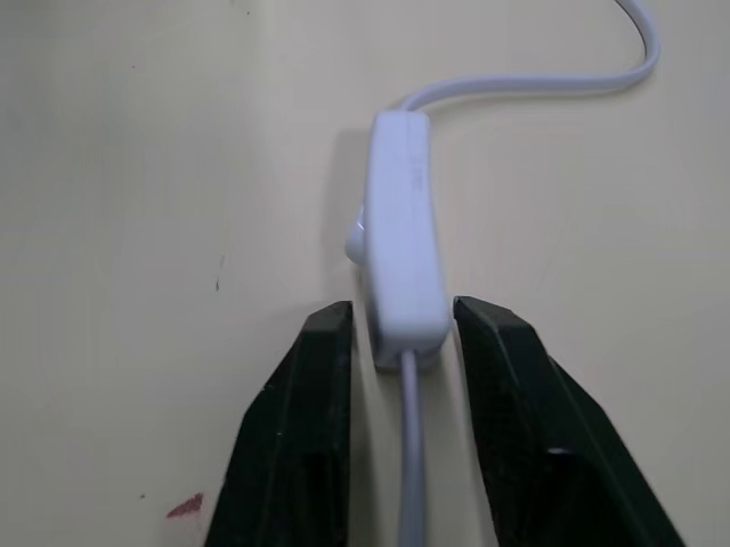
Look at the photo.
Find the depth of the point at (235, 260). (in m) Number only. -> 0.116
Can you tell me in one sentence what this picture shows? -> Two dark gripper fingers are positioned on either side of a white plastic inline switch with a cord coming out of each end, lying on a pale surface with a few small marks.
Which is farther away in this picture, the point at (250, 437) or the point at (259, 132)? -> point at (259, 132)
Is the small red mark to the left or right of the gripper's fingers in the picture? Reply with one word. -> Left
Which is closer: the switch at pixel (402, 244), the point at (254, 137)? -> switch at pixel (402, 244)
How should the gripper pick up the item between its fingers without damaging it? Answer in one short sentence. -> Close the fingers gently on the sides of the hard plastic body and avoid pulling on the cord.
